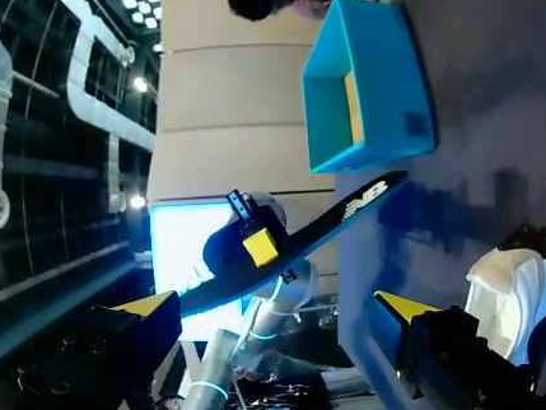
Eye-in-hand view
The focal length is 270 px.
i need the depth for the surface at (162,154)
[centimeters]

207.6 cm

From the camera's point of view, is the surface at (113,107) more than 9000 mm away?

no

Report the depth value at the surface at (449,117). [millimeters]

337 mm

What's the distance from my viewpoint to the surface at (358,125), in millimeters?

694 mm

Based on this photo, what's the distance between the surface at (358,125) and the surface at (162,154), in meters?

1.815 m

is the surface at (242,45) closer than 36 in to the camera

no

